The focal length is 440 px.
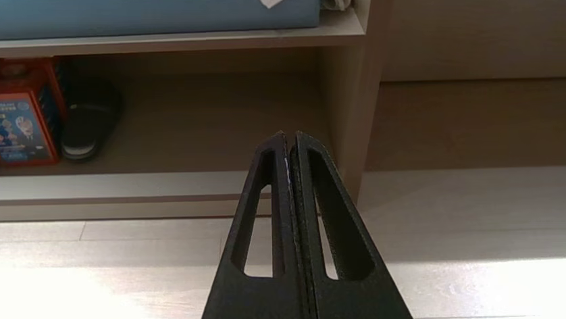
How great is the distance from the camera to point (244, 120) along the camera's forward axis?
1116 millimetres

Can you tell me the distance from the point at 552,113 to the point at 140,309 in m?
1.166

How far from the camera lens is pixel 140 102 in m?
1.168

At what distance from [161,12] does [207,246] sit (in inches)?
18.64

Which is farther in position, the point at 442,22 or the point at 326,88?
the point at 442,22

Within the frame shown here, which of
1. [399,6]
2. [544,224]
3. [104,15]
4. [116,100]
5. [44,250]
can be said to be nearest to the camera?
[104,15]

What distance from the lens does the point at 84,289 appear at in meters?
0.831

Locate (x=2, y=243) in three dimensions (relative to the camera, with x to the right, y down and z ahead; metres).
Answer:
(-0.605, 0.181, 0.902)

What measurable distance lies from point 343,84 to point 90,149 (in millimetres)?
570

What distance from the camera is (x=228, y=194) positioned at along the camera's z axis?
0.924m

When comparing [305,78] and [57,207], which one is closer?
[57,207]

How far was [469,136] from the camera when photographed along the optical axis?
1.179 m

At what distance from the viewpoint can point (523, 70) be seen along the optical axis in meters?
1.365

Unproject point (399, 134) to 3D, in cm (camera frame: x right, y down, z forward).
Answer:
(30.4, -6.7, 118.5)

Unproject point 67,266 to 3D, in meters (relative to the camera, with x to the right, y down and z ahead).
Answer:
(-0.442, 0.219, 0.868)

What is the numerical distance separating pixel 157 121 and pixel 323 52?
46.1 cm

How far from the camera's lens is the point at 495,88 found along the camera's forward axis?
4.373ft

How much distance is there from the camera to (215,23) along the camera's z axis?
70.6cm

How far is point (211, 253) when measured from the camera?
0.900 meters

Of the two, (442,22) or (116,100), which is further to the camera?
(442,22)

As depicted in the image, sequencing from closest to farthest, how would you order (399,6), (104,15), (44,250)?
(104,15), (44,250), (399,6)

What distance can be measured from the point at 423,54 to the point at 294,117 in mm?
464

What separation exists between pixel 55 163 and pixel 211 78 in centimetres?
48.4
